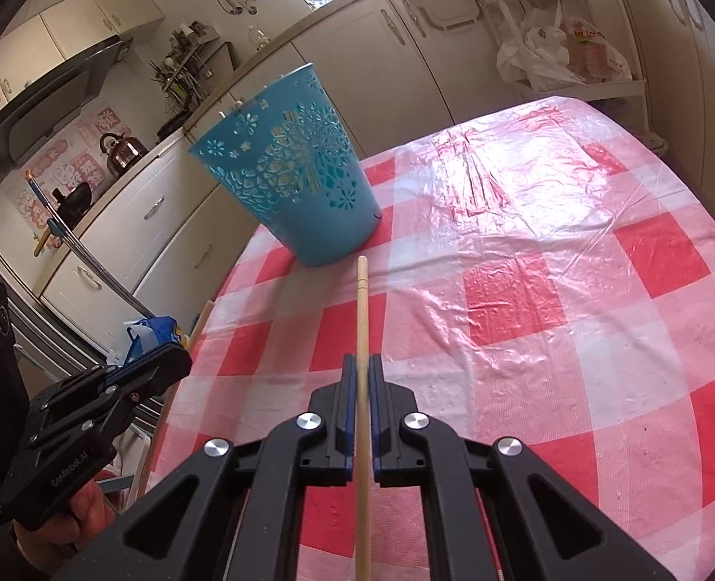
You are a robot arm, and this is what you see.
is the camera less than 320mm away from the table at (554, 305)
Yes
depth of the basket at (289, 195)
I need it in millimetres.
216mm
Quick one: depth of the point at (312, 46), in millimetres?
770mm
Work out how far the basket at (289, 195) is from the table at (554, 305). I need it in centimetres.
19.6cm
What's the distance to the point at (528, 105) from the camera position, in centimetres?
27.6cm
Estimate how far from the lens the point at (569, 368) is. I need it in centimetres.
11.0cm
